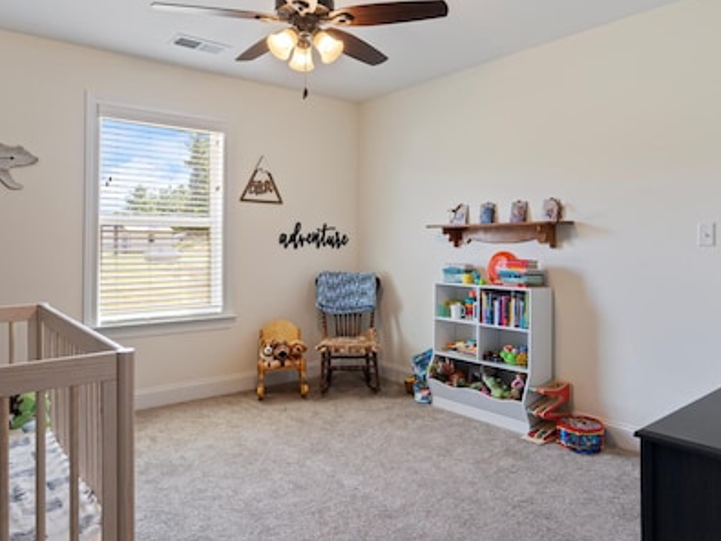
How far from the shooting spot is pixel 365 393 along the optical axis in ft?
12.9

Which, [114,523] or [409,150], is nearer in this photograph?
[114,523]

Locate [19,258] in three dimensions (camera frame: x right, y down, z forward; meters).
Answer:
(-2.00, -0.08, 3.15)

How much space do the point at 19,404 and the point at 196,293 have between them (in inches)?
71.2

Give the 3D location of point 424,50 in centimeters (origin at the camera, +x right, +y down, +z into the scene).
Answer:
(40, -138, 321)

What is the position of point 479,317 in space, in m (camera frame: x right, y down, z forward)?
(0.76, 0.29, 3.37)

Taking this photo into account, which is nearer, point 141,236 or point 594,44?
point 594,44

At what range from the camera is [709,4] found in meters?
2.42

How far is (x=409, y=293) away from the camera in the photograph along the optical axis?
13.6 ft

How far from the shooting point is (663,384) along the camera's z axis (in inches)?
108

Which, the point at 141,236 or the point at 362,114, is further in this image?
the point at 362,114

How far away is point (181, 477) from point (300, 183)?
2.37 meters

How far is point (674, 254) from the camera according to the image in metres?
2.65

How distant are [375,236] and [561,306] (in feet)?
5.71

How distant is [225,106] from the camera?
380 cm

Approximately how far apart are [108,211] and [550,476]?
119 inches

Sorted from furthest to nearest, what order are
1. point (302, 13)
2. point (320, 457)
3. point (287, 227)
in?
point (287, 227) → point (320, 457) → point (302, 13)

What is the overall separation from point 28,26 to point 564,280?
3.41 m

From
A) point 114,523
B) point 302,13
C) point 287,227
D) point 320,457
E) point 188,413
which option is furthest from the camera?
point 287,227

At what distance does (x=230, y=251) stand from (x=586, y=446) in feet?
8.64

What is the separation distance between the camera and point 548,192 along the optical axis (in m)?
3.16

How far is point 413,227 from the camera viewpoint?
161 inches

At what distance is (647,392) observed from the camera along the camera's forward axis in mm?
2799
